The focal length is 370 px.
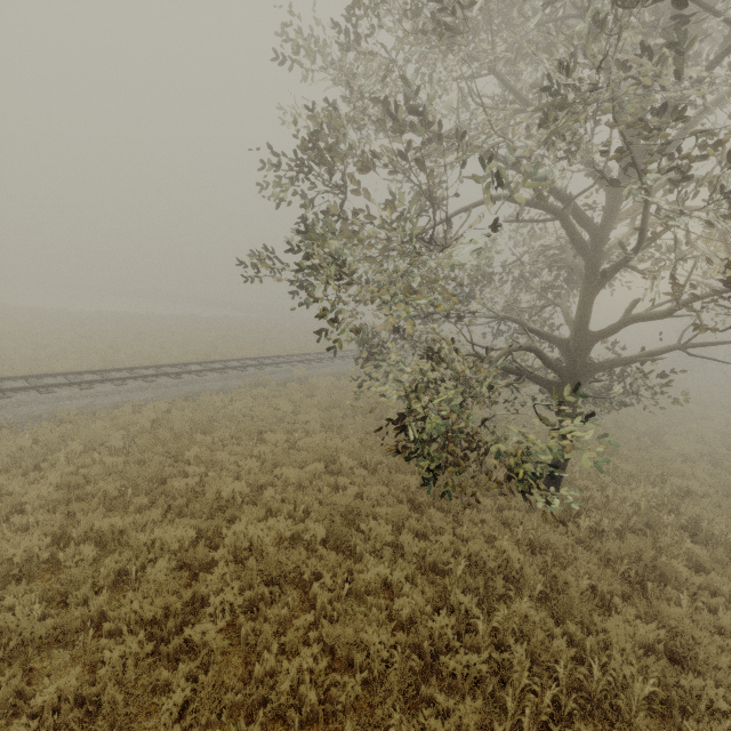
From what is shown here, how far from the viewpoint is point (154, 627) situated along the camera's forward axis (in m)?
4.95

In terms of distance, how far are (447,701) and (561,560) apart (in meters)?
3.74

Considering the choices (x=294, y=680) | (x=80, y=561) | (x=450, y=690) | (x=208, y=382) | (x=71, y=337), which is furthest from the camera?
(x=71, y=337)

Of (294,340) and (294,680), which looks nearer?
(294,680)

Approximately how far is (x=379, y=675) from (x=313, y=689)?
34.8 inches

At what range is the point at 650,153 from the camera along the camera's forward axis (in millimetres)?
4633

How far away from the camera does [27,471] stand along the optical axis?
876cm

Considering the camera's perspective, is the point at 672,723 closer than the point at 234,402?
Yes

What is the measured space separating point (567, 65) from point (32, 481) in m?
12.3

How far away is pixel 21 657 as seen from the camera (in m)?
4.58

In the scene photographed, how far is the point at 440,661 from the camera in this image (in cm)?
517

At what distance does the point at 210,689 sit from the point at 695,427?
22.7 m

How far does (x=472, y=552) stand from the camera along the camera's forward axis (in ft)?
22.8

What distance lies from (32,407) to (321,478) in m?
9.61

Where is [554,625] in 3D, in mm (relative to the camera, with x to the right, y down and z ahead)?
(2998, 4121, 5797)

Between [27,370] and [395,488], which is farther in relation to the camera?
[27,370]

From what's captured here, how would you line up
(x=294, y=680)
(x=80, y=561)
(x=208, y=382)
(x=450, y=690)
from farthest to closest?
(x=208, y=382)
(x=80, y=561)
(x=450, y=690)
(x=294, y=680)

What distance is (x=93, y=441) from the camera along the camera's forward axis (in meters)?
9.73

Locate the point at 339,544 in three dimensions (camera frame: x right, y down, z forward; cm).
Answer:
(-52, 360, 737)

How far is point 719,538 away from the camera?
841 centimetres

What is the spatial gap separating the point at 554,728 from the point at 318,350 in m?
25.2

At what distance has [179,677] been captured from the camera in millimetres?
4484

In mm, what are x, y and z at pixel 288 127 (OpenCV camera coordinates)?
(-1724, -5324, 8172)
